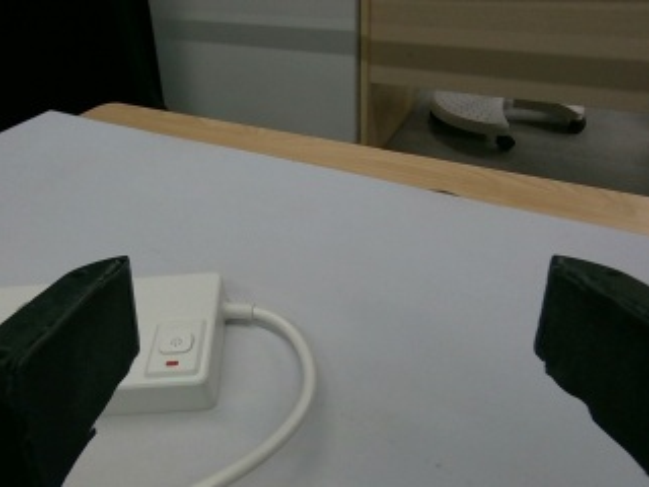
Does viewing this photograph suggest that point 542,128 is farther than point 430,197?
Yes

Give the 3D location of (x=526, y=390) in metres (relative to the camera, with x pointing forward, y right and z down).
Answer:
(0.244, 0.109, 0.079)

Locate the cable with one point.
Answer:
(307,382)

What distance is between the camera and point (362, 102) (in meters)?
1.508

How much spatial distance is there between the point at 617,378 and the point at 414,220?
0.969ft

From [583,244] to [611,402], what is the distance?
29.9 centimetres

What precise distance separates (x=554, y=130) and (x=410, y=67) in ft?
2.618

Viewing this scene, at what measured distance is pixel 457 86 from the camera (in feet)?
4.504

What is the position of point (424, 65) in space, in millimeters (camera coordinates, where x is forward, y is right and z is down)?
(1374, 306, -546)

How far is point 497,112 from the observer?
1.724 meters

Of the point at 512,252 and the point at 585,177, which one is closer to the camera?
the point at 512,252

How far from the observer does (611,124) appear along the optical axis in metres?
1.858

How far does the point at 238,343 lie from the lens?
0.271m

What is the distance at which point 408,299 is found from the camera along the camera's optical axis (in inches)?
11.75

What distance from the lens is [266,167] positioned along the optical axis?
446mm

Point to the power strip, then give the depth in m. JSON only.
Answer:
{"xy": [163, 339], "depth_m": 0.242}

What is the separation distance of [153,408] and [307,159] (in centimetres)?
33.0

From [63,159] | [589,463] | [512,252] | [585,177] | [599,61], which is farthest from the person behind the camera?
[585,177]

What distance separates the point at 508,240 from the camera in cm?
34.4
